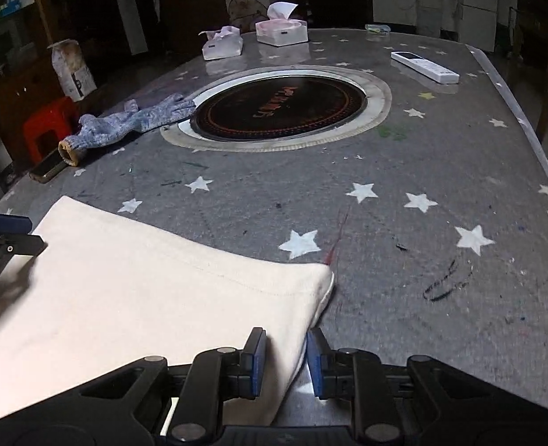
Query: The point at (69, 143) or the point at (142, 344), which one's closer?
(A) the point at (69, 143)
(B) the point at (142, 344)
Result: B
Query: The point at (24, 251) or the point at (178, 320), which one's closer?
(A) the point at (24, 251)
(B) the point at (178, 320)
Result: B
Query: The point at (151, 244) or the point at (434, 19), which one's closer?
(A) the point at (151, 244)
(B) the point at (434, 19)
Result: A
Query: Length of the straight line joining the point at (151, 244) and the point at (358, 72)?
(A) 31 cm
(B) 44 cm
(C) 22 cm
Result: B
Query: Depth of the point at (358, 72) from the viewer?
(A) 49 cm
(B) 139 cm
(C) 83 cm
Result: A
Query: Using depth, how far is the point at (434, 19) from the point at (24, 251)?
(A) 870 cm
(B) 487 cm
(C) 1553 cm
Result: B
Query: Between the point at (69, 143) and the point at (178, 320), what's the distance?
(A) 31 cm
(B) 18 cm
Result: A
